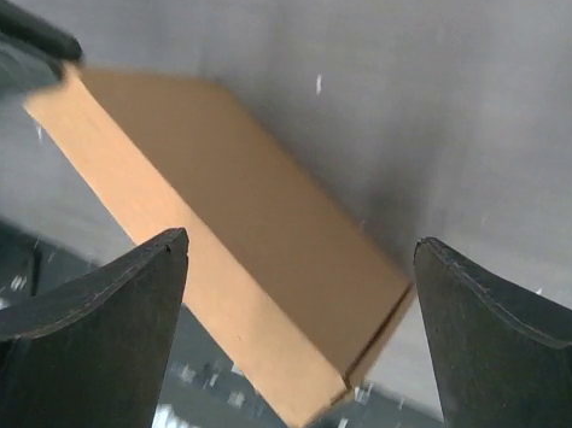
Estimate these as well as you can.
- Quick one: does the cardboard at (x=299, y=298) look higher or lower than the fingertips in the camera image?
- lower
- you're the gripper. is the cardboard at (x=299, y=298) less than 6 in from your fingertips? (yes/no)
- yes
